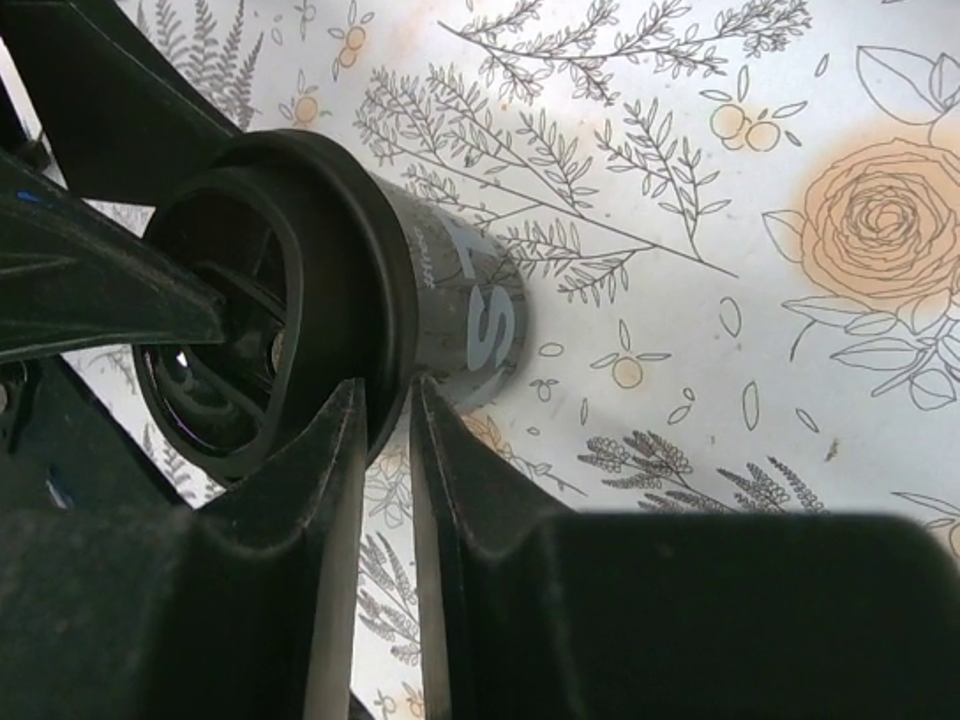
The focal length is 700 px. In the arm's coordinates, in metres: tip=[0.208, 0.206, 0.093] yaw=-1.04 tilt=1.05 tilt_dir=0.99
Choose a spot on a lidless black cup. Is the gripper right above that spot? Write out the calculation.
Lidless black cup: pixel (343, 277)
Where the gripper would land: (389, 393)
Offset right in the image ≈ -0.003 m
Offset up in the image ≈ 0.025 m
Image right, in the arm's axes = (cos(yaw), sin(yaw)) = (cos(-1.04), sin(-1.04)) = (0.506, -0.862)
Image up, in the arm's axes = (-sin(yaw), cos(yaw)) = (0.862, 0.506)
Move = offset right · image right + offset up · image up = -0.003 · (0.506, -0.862) + 0.025 · (0.862, 0.506) = (0.020, 0.015) m
Goal = tip + move = (0.208, 0.206) + (0.020, 0.015) = (0.228, 0.221) m
Distance to move = √(0.020² + 0.015²) = 0.025 m
Lined up (within 0.02 m)? 0.025 ≥ 0.02, so no
